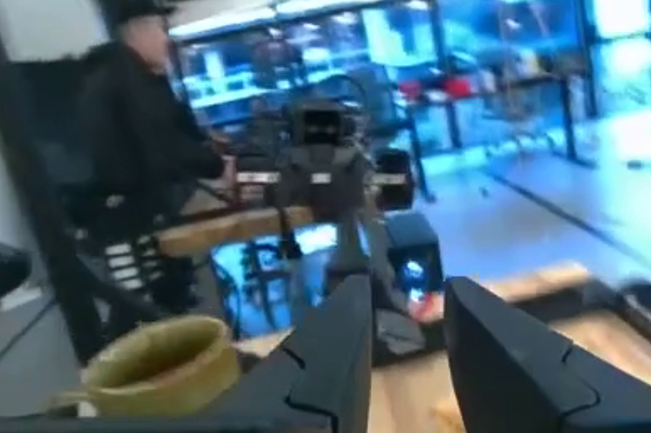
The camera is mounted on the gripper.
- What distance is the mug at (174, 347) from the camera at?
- Around 43.2 cm
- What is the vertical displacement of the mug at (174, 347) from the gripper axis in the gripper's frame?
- 20.0 cm down
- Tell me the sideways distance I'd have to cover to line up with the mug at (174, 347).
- 16.6 cm left
